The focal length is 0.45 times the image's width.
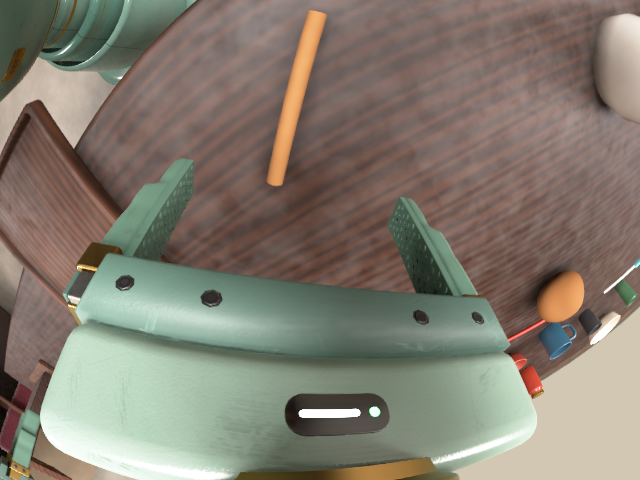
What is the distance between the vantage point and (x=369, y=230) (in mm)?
405

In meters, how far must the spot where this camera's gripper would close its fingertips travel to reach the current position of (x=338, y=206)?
0.231

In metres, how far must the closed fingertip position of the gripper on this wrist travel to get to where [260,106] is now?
0.194

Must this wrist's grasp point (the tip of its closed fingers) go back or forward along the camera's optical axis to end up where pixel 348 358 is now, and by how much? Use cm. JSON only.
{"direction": "back", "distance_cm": 9.3}

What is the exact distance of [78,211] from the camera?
32.6 cm

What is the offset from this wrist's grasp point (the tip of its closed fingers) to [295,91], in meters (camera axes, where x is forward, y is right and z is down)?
(0.117, -0.013, -0.127)

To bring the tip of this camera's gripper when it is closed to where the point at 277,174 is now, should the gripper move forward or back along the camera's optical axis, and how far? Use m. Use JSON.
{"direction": "forward", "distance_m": 0.172}

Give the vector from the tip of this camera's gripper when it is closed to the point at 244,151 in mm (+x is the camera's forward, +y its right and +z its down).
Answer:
(171, -77, -79)

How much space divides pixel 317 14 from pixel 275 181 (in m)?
0.191

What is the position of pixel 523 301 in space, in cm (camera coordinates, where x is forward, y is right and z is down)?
(57.0, 49.6, 15.0)

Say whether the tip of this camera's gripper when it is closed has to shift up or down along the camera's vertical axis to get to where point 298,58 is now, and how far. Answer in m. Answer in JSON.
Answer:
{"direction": "up", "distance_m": 0.156}

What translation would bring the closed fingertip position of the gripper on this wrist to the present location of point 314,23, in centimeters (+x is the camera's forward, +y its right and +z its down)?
(7.5, 0.7, -18.5)

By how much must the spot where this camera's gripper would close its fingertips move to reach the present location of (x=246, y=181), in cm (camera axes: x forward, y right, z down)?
(19.5, -7.9, -4.8)

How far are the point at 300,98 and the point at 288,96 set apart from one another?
13mm

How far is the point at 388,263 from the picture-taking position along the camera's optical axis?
1.468ft

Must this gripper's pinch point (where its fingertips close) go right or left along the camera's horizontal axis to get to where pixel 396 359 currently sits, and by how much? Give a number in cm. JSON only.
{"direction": "right", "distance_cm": 2.9}

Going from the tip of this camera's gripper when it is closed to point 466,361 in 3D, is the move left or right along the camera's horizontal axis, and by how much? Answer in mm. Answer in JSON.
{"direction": "right", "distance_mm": 47}

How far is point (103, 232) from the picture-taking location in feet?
1.158

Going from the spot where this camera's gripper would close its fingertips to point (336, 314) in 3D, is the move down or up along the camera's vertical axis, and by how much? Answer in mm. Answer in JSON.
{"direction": "down", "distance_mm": 42}
